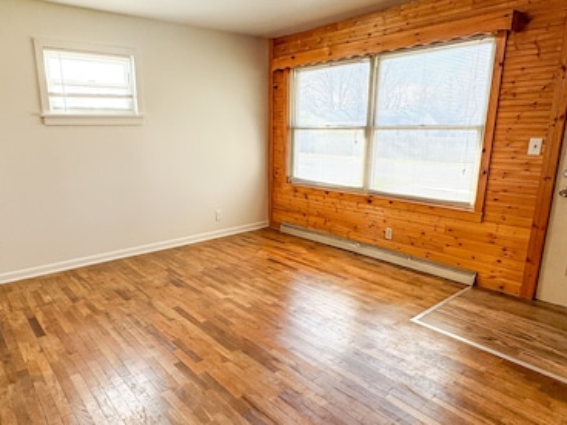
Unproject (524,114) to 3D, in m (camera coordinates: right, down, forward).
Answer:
(1.94, -0.79, 3.31)

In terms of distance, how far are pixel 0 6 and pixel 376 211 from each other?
418 cm

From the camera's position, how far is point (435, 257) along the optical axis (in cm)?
394

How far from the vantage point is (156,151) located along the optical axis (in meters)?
4.35

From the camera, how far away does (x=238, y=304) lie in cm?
314

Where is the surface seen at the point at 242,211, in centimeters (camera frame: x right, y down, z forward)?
(-65, 0, 544)

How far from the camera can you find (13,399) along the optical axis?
1874 mm

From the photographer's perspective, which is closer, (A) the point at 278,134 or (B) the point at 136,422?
(B) the point at 136,422

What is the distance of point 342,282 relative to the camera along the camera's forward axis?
12.1 feet

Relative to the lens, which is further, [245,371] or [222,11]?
[222,11]

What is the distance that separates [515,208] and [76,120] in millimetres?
4215

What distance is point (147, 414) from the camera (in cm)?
185

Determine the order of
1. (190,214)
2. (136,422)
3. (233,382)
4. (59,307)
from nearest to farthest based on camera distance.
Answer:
(136,422)
(233,382)
(59,307)
(190,214)

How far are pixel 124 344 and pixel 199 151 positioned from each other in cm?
286

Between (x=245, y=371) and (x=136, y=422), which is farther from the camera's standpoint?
(x=245, y=371)

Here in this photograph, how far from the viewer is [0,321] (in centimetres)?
266

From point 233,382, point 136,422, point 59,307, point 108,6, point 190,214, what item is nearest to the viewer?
point 136,422

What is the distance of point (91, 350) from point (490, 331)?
284 cm

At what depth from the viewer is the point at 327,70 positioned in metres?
4.75

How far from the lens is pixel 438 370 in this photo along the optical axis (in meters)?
2.37

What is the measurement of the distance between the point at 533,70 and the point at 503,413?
2.63m

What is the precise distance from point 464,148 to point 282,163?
2452 millimetres

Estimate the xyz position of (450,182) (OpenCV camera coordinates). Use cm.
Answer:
(157, -28, 380)
